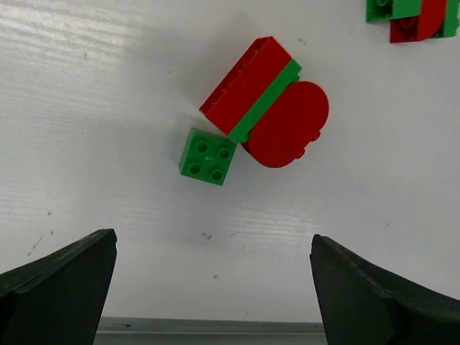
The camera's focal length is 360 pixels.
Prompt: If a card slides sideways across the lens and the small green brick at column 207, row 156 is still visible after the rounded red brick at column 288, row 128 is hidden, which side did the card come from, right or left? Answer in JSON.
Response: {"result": "right"}

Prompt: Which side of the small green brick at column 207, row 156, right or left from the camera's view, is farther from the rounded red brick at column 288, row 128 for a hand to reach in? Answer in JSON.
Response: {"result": "left"}

